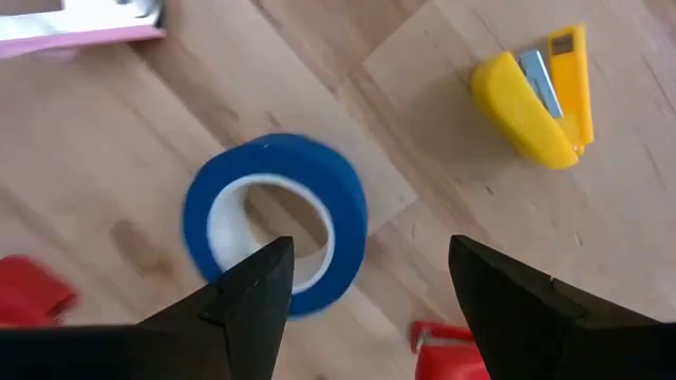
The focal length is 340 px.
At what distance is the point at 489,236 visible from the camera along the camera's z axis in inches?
5.07

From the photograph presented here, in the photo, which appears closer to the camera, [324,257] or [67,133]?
[324,257]

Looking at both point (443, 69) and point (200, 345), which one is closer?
point (200, 345)

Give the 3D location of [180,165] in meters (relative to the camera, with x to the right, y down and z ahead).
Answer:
(-0.066, -0.010, 0.138)

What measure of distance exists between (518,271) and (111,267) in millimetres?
169

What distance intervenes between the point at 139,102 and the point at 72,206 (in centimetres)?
6.1

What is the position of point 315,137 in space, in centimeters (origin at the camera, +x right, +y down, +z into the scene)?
(-1.0, -1.9, 12.7)

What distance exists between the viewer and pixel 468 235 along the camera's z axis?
0.425 feet

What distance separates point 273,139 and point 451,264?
0.233ft

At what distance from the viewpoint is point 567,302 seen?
0.064 metres

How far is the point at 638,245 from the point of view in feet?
0.401

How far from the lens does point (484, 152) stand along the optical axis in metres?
0.120

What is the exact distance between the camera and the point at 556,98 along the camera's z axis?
0.099 metres

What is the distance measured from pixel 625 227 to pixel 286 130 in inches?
5.03

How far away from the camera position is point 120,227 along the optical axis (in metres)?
0.150

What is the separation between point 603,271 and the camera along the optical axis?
0.415 ft

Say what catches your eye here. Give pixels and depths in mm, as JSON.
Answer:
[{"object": "blue tape", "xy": [277, 224], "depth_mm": 140}]

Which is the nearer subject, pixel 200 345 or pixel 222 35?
pixel 200 345
